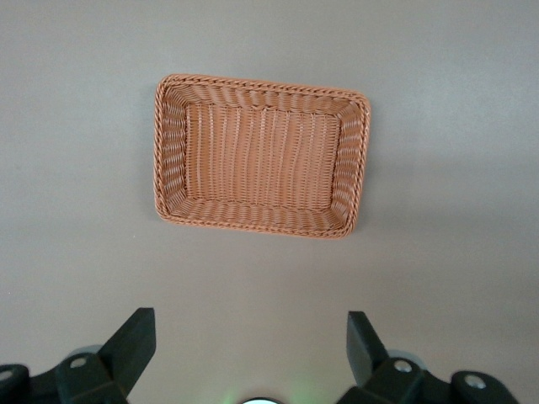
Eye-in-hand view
The camera is separated from the basket by 59.1 cm.
The basket is approximately 24.1 cm in width.
The length of the basket is about 34.3 cm.
